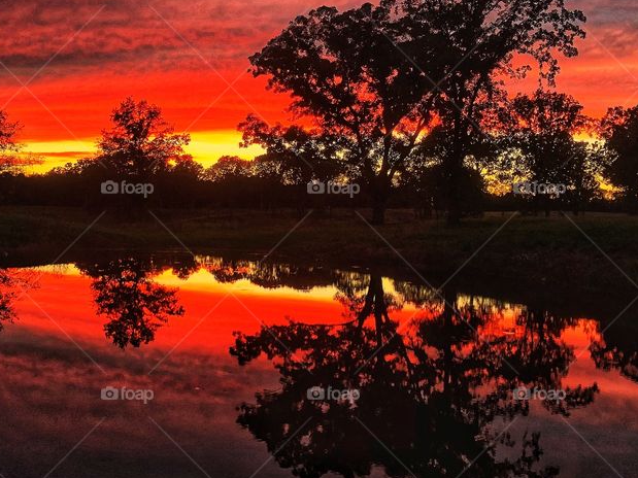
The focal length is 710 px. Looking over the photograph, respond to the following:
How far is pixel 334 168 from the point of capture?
5869 centimetres

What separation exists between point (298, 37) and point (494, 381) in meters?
48.4

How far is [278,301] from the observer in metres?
25.5

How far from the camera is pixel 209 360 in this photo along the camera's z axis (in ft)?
50.5

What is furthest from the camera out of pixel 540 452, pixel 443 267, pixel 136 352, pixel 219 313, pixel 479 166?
pixel 479 166

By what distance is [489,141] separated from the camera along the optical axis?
184 feet

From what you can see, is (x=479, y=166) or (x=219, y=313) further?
(x=479, y=166)

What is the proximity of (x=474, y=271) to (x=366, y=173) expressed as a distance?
22.5 meters

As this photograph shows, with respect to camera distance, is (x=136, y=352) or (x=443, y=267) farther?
(x=443, y=267)

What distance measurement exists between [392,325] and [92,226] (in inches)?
2270

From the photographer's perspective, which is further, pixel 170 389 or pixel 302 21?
pixel 302 21

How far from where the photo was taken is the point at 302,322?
2077cm

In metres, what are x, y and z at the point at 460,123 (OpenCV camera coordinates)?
(10.52, -8.64, 52.84)

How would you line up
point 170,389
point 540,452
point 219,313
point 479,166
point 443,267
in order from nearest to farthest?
point 540,452
point 170,389
point 219,313
point 443,267
point 479,166

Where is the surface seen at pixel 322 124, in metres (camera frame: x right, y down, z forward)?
(0.25, -9.47, 58.30)

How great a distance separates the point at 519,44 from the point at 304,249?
70.7 feet

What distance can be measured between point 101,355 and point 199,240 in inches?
2034

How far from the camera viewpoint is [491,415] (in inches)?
462

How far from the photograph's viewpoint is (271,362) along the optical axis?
50.3 ft

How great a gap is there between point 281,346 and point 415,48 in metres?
41.0

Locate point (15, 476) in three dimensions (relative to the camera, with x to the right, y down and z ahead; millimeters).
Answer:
(-3830, 3002, 8832)

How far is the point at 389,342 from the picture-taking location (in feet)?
59.2

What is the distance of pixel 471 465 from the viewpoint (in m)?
9.51
